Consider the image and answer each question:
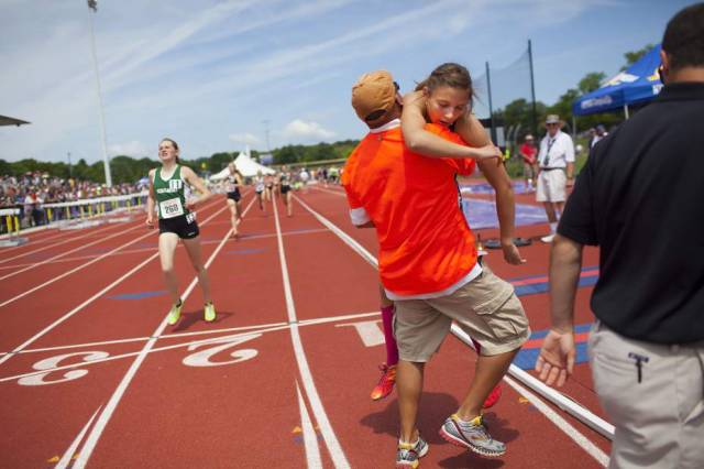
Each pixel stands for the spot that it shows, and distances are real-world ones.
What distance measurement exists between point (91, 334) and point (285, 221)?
1304 centimetres

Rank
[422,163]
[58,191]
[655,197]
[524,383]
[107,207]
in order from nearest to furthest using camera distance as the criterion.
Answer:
[655,197], [422,163], [524,383], [58,191], [107,207]

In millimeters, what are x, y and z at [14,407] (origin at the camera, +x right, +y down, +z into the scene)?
(-2683, 1379, 4469)

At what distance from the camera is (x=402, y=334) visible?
9.34 ft

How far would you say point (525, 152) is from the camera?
18812 mm

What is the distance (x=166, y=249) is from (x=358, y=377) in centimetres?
298

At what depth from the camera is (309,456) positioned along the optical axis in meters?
3.27

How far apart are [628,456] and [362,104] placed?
1.78 meters

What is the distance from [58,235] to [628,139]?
948 inches

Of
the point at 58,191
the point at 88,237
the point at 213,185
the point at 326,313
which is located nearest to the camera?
the point at 326,313

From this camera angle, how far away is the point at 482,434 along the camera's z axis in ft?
9.14

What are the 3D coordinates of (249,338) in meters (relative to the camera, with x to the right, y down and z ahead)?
(-1.06, 1.07, 5.79)

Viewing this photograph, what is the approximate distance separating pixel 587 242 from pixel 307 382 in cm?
307

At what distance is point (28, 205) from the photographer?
26.7 m

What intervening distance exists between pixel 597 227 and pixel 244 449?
8.38 ft

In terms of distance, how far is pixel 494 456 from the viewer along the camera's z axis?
2.80 meters

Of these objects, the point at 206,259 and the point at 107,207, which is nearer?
the point at 206,259

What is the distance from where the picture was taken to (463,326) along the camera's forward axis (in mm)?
2807

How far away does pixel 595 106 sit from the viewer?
1348 cm

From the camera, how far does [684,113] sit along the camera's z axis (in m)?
1.55

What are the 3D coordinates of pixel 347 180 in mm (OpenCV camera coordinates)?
(-25, -270, 2787)

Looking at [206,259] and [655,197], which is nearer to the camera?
[655,197]

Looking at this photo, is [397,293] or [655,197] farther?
[397,293]
